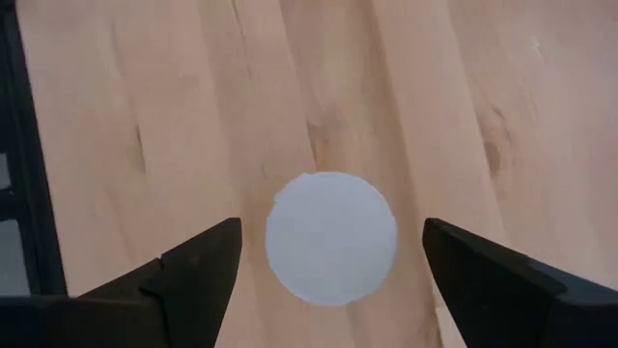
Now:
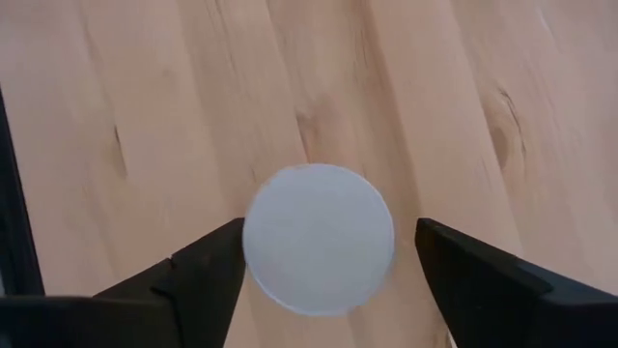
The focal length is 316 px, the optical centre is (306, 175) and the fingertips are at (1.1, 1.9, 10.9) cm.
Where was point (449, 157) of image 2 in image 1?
[446, 166]
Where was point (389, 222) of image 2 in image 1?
[395, 223]
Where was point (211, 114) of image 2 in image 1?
[227, 120]
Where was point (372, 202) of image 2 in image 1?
[377, 207]
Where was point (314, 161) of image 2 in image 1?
[322, 167]
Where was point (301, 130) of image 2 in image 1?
[311, 139]
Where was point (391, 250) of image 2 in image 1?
[393, 250]
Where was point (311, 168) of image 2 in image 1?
[327, 175]
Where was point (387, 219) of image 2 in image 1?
[393, 220]
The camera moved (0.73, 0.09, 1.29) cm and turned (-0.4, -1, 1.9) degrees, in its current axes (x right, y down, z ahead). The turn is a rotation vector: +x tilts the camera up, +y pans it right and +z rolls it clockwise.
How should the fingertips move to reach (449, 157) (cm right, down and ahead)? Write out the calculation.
Same point in image 1: (446, 166)
Lens distortion: small
Corrected for the turn = (446, 166) rotated by (0.4, 1, -1.9) degrees = (452, 159)
Disparity in x = 452 - 449 = 3 px, too small to triangulate
Estimated depth ≈ 15.7 cm
Right of the camera = (x - centre x) × depth / focal length = (449 - 306) × 15.7 / 316 = 7.1 cm
Down from the camera = (y - centre y) × depth / focal length = (157 - 175) × 15.7 / 316 = -0.9 cm
Offset = (right, down, depth) - fingertips = (7.1, -0.9, 15.7) - (1.1, 1.9, 10.9) = (6.0, -2.8, 4.8) cm
Between the fingers? no
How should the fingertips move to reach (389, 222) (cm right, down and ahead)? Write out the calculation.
Same point in image 1: (395, 223)
Lens distortion: small
Corrected for the turn = (395, 223) rotated by (0.4, 1, -1.9) degrees = (402, 218)
Disparity in x = 402 - 389 = 13 px
Pixels from centre = 402 - 306 = 96 px
Depth = (focal length × move right - pixels from centre × move ahead) / disparity = (316 × 0.73 - 96 × 1.29) / 13 = (230.68 - 123.84) / 13 = 106.84 / 13 = 8.2 cm
Right of the camera = (x - centre x) × depth / focal length = (389 - 306) × 8.2 / 316 = 2.2 cm
Down from the camera = (y - centre y) × depth / focal length = (222 - 175) × 8.2 / 316 = 1.2 cm
Offset = (right, down, depth) - fingertips = (2.2, 1.2, 8.2) - (1.1, 1.9, 10.9) = (1.1, -0.7, -2.7) cm
Between the fingers? maybe
